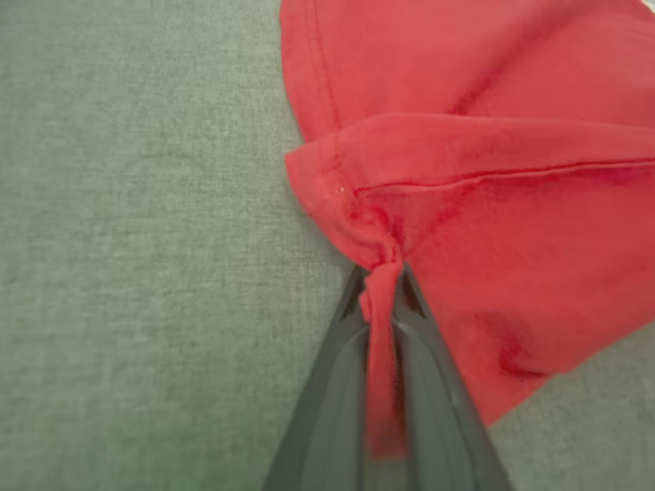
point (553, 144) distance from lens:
11.9 centimeters
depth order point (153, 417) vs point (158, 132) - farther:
Point (158, 132)
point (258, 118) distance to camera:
12.4 centimeters
